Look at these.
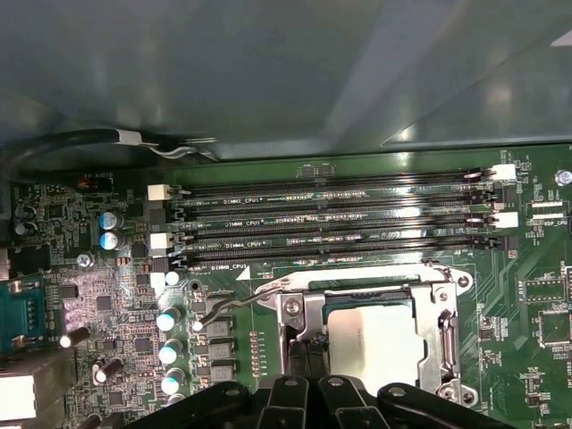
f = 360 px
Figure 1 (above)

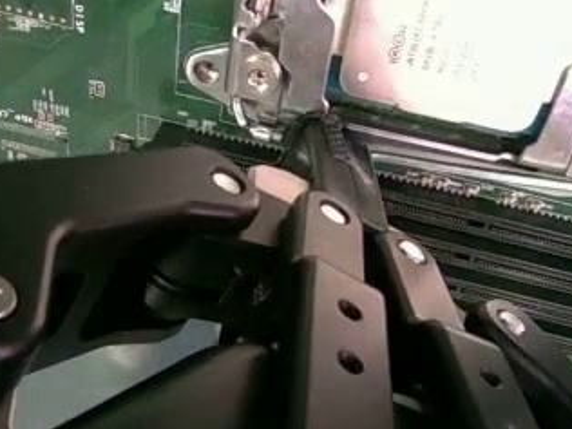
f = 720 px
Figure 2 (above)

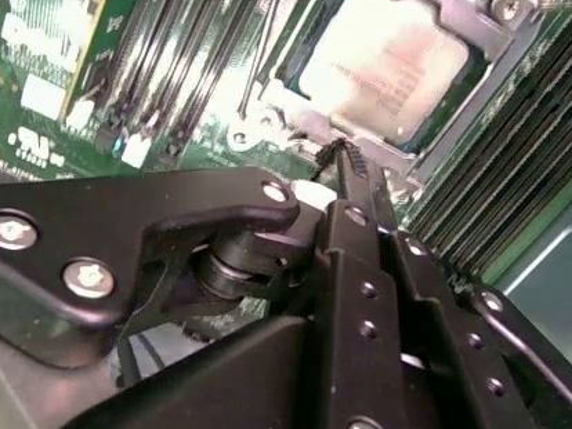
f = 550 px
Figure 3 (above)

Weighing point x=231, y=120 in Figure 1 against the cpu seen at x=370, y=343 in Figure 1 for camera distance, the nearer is point x=231, y=120 in Figure 1.
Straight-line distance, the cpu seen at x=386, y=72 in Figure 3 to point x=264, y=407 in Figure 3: 12.9 cm.
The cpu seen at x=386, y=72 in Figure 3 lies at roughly 17.5 cm from the camera.
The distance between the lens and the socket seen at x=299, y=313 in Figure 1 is 16.2 cm.
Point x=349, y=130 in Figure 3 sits 18.7 cm from the camera.
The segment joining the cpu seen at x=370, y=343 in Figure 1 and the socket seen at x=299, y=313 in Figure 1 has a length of 3.5 cm.
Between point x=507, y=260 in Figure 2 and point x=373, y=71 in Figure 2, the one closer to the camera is point x=373, y=71 in Figure 2.
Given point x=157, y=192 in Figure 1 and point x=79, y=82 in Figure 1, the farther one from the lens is point x=157, y=192 in Figure 1.
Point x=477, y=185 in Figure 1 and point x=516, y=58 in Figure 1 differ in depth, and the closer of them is point x=516, y=58 in Figure 1.
